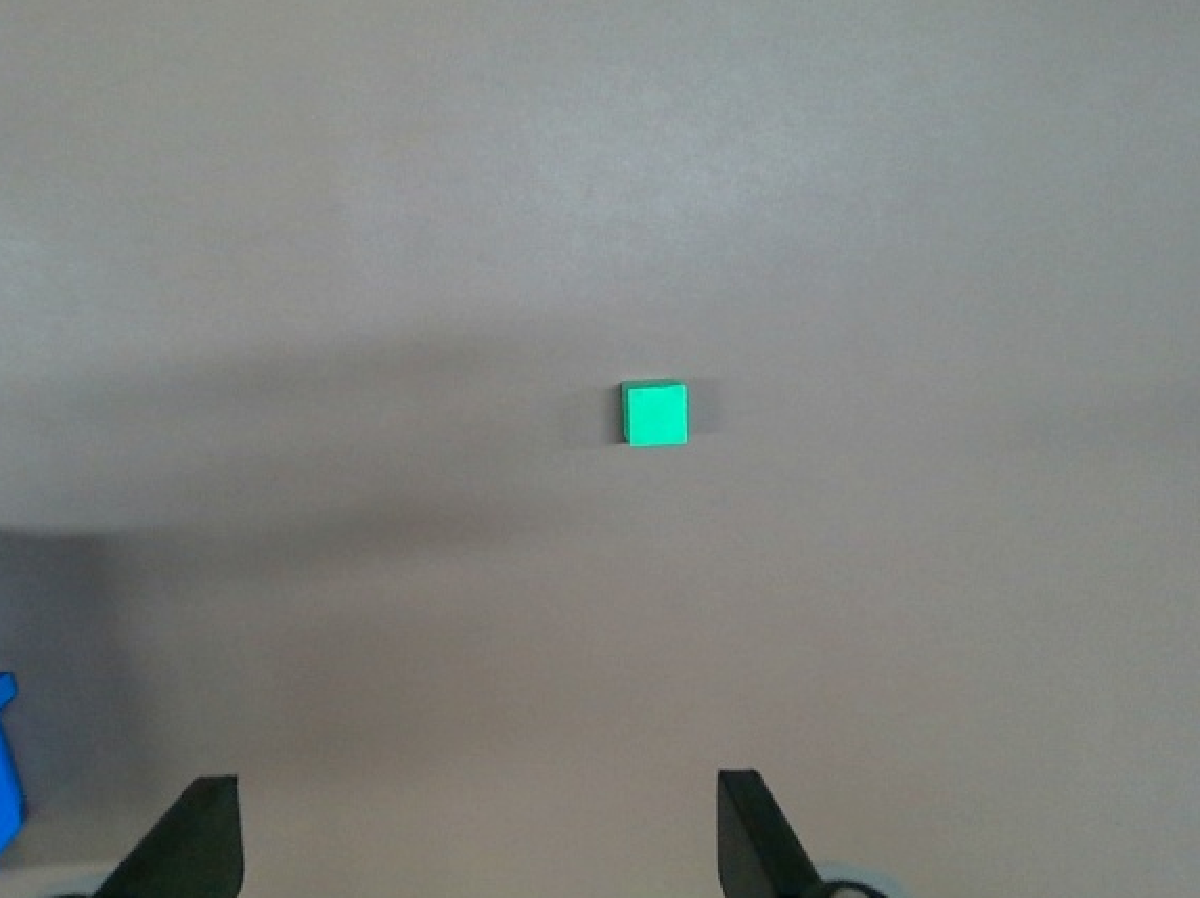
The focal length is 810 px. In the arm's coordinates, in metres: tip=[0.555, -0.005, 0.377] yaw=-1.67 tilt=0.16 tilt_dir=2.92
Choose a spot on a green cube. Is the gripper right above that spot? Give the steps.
Green cube: pixel (652, 405)
Going straight down, the gripper lands at: (523, 428)
Error right in the image: about 0.079 m
Error up in the image: about 0.020 m
Image right, in the arm's axes = (cos(yaw), sin(yaw)) = (cos(-1.67), sin(-1.67)) = (-0.099, -0.995)
Image up, in the arm's axes = (-sin(yaw), cos(yaw)) = (0.995, -0.099)
Move = error right * image right + error up * image up = 0.079 * (-0.099, -0.995) + 0.020 * (0.995, -0.099) = (0.012, -0.081) m
Target = tip + move = (0.555, -0.005) + (0.012, -0.081) = (0.567, -0.086) m
Length of the move = sqrt(0.012^2 + (-0.081)^2) = 0.082 m
Lined up (within 0.02 m)? 0.082 >= 0.02, so no
